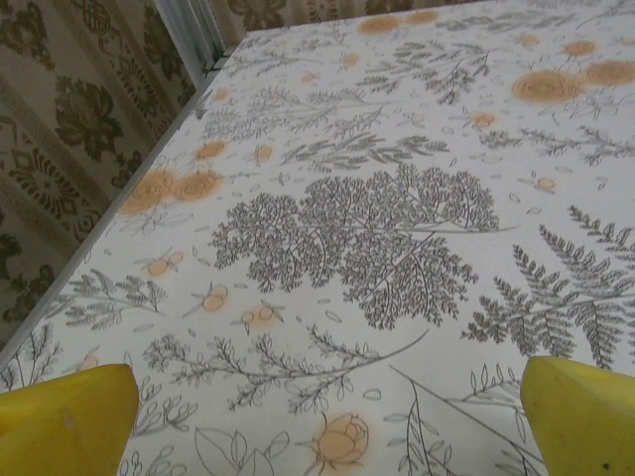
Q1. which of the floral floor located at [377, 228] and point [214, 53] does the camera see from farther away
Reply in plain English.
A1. point [214, 53]

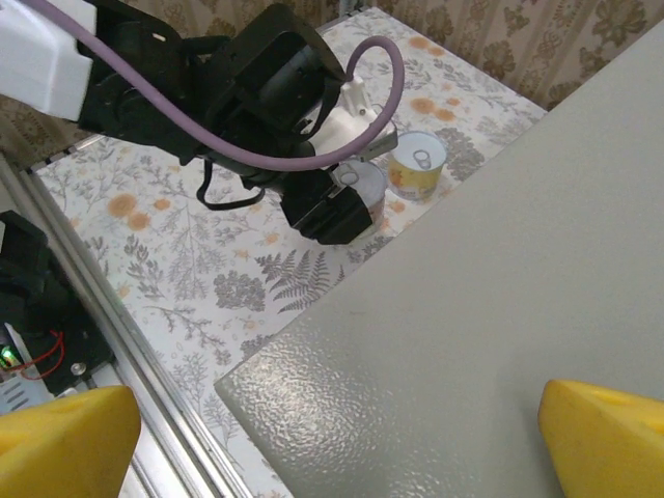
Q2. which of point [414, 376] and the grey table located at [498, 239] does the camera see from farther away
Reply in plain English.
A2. the grey table located at [498, 239]

